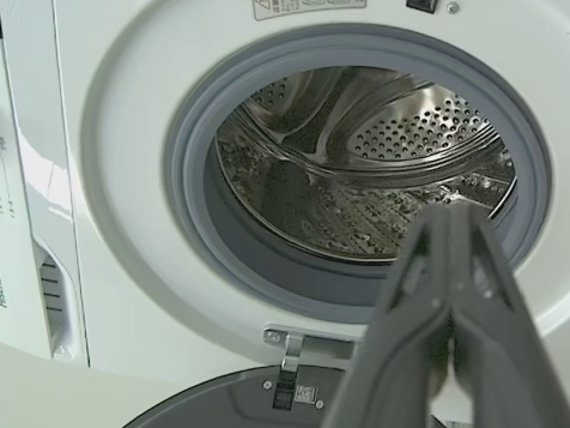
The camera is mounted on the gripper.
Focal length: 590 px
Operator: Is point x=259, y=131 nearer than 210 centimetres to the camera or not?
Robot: yes
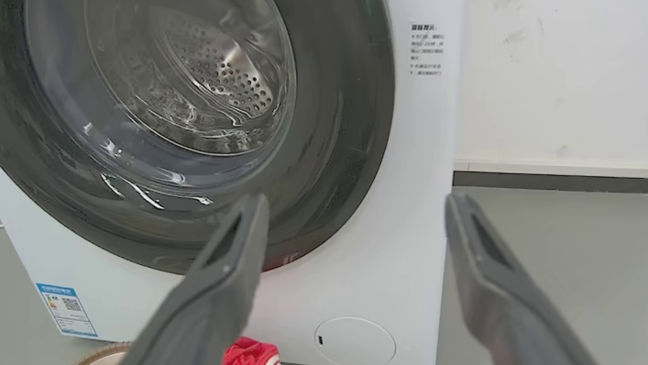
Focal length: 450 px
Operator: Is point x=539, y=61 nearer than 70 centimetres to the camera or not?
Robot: no
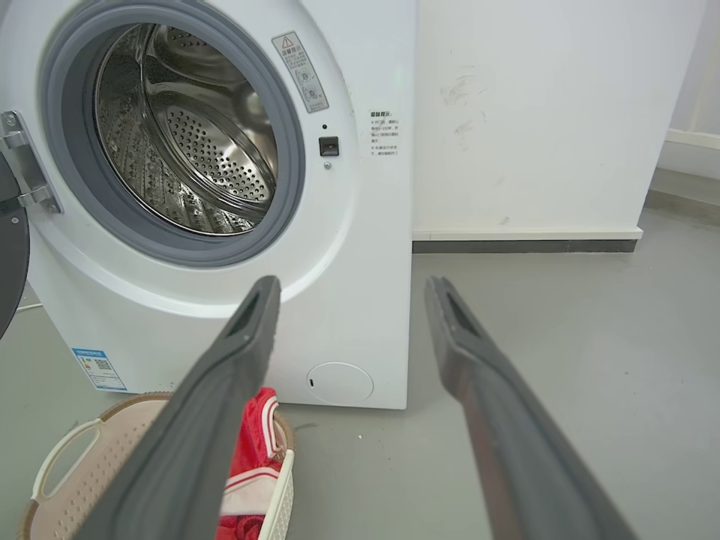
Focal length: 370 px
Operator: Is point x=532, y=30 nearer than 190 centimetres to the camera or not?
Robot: yes
